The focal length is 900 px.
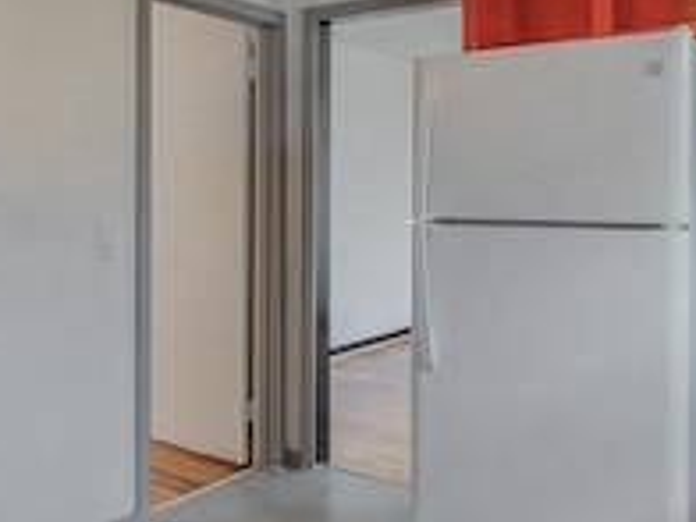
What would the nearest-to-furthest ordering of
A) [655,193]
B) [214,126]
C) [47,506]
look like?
[655,193], [47,506], [214,126]

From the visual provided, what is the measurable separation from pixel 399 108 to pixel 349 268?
1.51 m

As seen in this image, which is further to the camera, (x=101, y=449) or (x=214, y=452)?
(x=214, y=452)

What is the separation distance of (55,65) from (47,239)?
22.3 inches

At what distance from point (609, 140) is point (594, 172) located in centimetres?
9

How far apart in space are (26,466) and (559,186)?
1.82 metres

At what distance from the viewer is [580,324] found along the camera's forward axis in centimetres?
241

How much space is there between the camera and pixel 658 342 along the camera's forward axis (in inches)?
91.4

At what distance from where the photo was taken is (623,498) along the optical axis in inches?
94.6

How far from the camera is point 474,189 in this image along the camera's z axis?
2542 millimetres

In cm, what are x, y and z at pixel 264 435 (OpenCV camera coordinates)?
(-39, 75, 400)

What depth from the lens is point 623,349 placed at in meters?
2.36

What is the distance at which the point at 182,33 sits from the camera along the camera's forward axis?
4009 millimetres

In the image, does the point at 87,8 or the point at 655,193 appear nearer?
the point at 655,193

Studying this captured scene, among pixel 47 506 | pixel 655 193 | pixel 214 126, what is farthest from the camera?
pixel 214 126

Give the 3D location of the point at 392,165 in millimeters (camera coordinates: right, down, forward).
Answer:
(315, -802, 7404)

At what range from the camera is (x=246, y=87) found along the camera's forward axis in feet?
12.7

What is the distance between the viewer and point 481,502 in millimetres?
2608

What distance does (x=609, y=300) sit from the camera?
237 centimetres

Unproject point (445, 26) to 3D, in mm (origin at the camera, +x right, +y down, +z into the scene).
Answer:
(625, -1607, 6142)

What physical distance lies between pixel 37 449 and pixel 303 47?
2005 mm

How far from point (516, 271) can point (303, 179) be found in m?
1.57

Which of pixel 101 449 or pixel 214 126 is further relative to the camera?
pixel 214 126
